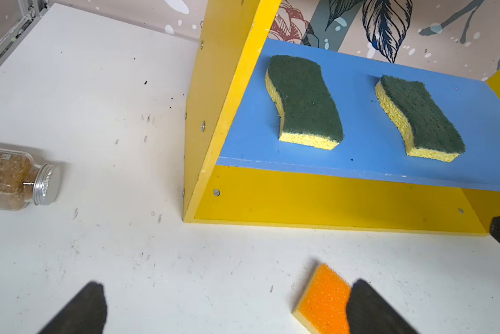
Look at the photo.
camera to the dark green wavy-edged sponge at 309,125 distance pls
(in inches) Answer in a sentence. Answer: The camera is 12.0 inches from the dark green wavy-edged sponge at 309,125.
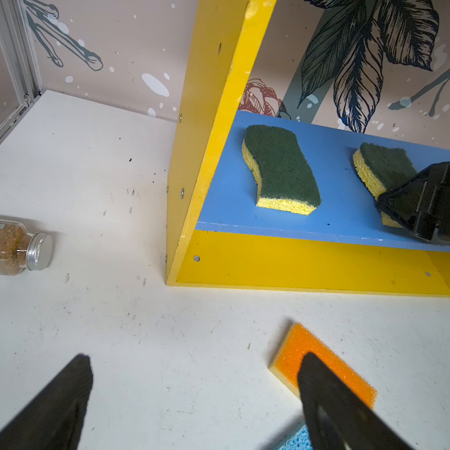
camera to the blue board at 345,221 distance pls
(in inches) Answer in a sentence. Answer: The camera is 11.4 inches from the blue board at 345,221.
